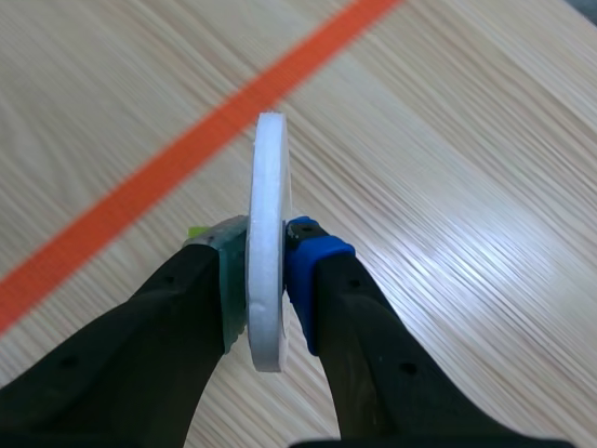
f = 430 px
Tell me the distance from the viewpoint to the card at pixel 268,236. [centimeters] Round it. 10cm
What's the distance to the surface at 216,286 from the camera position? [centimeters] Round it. 10cm
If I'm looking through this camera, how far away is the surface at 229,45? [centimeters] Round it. 25cm
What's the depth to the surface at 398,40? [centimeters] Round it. 26cm
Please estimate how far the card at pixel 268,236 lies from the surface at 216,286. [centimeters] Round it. 2cm
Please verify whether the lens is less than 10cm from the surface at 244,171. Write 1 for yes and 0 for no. 0
